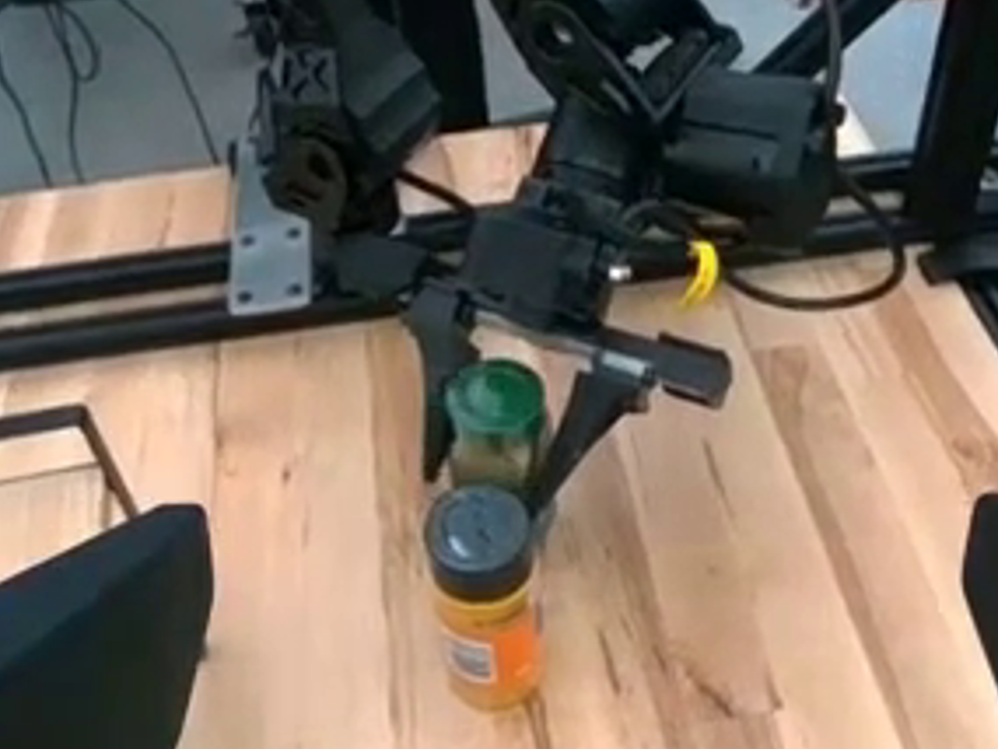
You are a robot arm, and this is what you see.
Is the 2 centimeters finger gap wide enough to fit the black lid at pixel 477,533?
No.
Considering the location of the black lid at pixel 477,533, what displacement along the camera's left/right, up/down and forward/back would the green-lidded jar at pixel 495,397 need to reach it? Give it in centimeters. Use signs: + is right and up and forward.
-1, -5, -6
